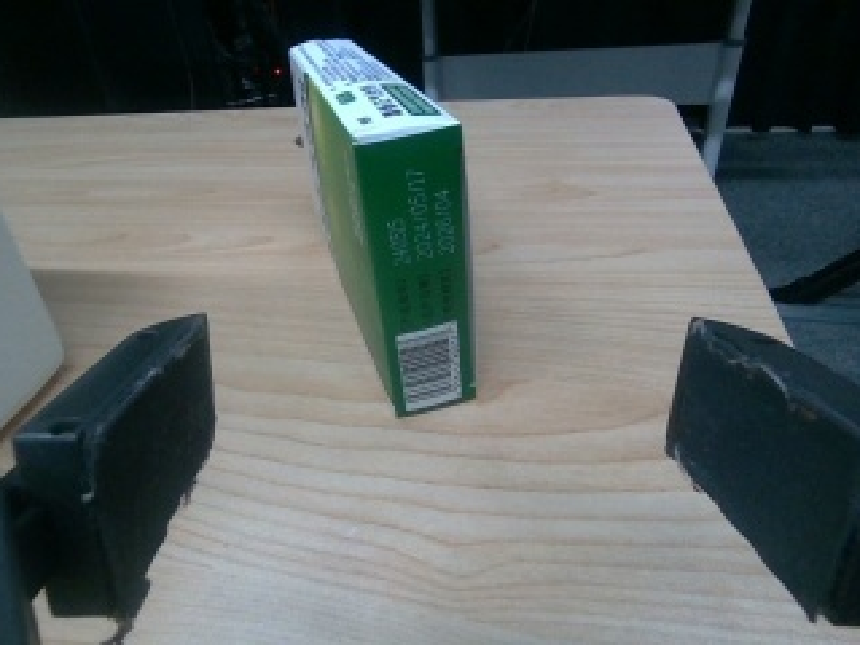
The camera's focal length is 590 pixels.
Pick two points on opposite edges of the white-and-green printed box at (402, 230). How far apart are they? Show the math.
Real size ≈ 12.2 cm
Edges: (367, 55), (437, 405)
Apparent size = √((437 − 367)² + (405 − 55)²) = 357 px
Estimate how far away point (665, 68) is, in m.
1.275
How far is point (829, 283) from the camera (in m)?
1.083
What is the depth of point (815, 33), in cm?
160.4
